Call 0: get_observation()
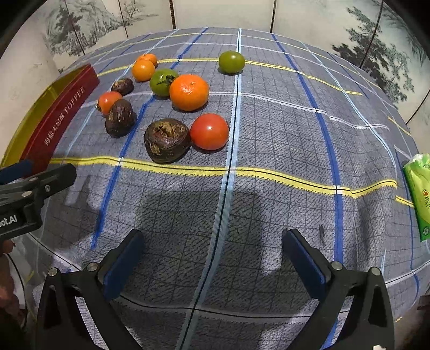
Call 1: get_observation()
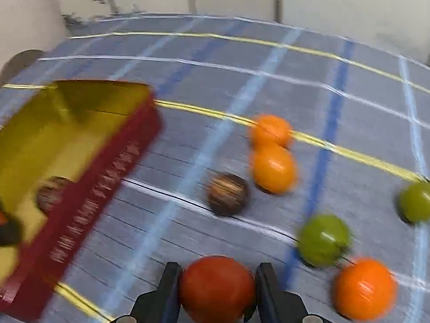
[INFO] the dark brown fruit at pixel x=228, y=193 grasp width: 3.3 cm
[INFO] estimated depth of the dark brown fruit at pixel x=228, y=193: 19.8 cm
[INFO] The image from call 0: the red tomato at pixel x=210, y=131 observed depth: 12.2 cm
